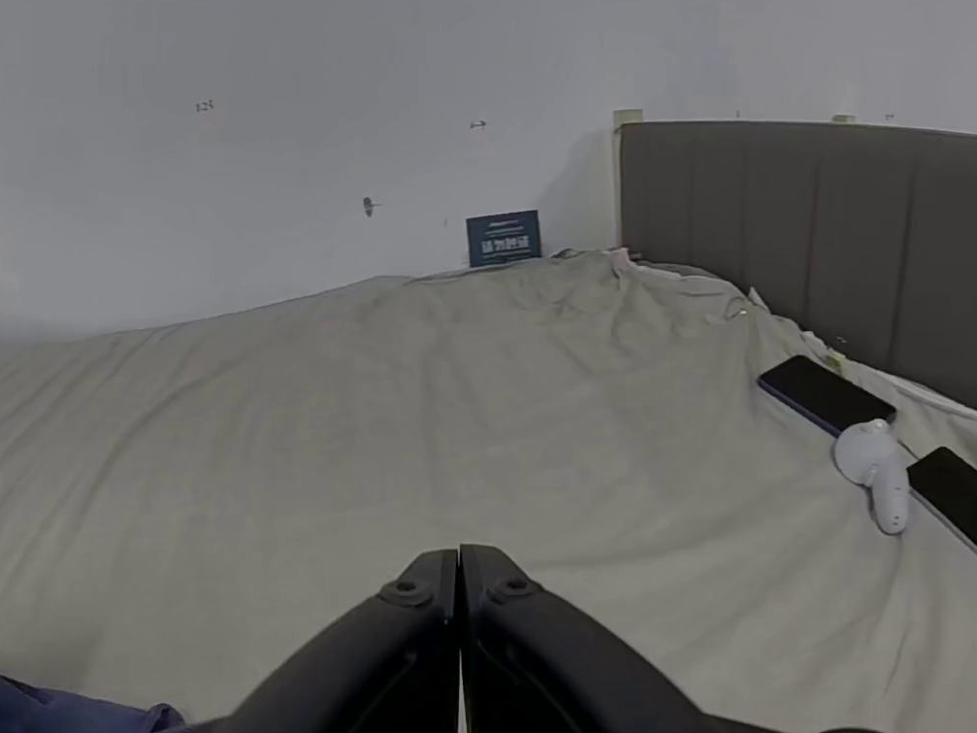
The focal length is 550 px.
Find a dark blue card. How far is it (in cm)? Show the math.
Pixel: (500, 237)
Opposite edges: (469, 243), (539, 234)
Size in the image = √((539 − 469)² + (243 − 234)²) = 71 px
Real size ≈ 17.2 cm
Depth = focal length × real size / size in the image = 550 × 17.2 / 71 = 133.2 cm
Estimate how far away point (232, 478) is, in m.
0.53
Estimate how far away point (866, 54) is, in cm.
136.9
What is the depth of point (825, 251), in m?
0.61
